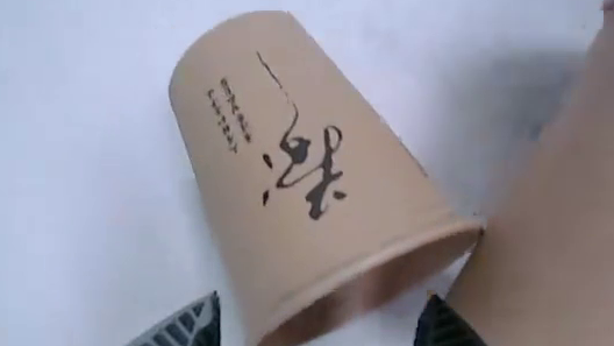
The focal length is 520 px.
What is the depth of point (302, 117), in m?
0.130
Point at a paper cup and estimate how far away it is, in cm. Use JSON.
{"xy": [328, 220], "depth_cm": 11.6}
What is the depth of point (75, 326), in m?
0.280
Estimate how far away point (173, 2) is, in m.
0.243
